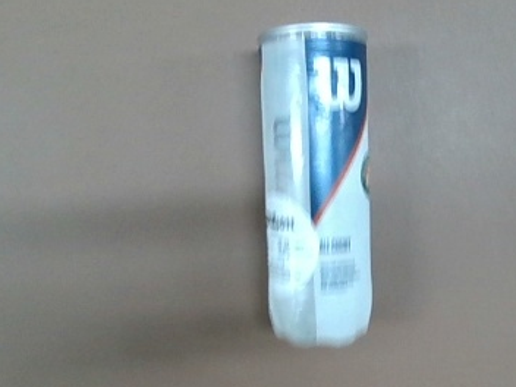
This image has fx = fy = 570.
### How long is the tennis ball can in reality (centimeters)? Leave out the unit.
20.7

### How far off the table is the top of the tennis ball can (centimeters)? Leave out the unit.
7.8

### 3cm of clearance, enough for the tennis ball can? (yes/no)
no

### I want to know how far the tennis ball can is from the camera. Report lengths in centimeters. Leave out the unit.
35.6

